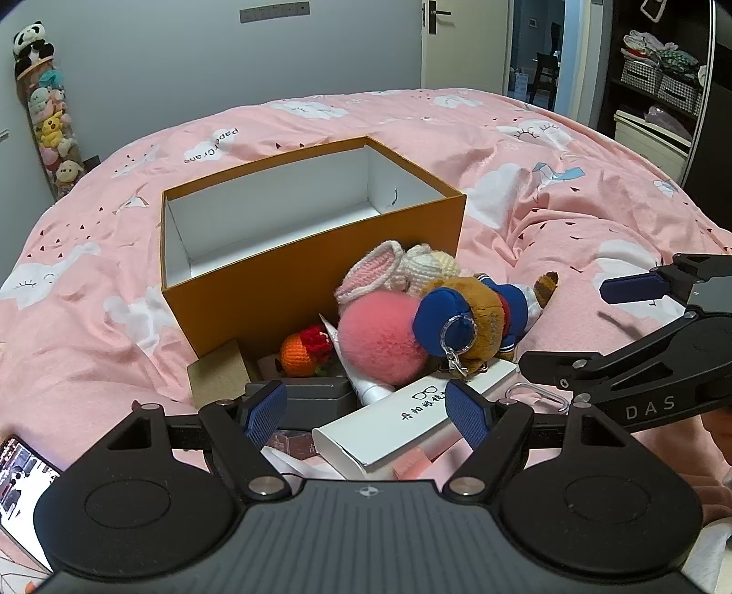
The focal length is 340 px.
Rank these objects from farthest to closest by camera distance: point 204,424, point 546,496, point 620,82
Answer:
point 620,82 > point 204,424 > point 546,496

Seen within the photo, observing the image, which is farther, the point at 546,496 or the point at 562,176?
the point at 562,176

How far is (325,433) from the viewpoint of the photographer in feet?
0.64

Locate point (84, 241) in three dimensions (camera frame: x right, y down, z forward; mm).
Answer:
(-558, -126, 491)

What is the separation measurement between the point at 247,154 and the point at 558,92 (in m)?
3.52

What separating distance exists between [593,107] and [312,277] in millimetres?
2292

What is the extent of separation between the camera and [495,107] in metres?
0.97

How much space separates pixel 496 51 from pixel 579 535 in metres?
2.88

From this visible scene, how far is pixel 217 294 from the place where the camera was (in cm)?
25.7

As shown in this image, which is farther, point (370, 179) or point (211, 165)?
point (211, 165)

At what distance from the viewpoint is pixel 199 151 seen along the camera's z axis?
0.75 meters

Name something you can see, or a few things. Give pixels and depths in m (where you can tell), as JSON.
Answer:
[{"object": "dark grey case", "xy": [316, 393], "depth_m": 0.233}, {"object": "silver carabiner", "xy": [542, 394], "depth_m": 0.214}, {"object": "orange crochet fruit", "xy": [302, 354], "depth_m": 0.295}, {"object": "orange box", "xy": [256, 261], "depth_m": 0.258}, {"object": "small brown cardboard box", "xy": [220, 377], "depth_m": 0.271}, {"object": "white glasses case", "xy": [407, 421]}]

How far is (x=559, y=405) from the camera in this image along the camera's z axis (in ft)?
0.67

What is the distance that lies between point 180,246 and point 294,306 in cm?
21.5

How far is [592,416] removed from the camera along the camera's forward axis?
77mm

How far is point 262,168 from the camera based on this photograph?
408mm

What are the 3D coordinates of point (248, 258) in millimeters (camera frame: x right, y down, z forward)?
(-93, -36, 253)

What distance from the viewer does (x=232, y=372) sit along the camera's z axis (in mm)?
272
